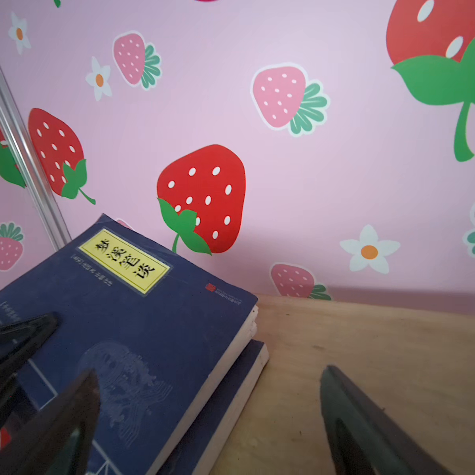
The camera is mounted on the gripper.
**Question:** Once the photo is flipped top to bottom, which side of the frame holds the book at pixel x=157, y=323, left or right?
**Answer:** left

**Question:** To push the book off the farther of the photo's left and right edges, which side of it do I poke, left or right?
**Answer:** left

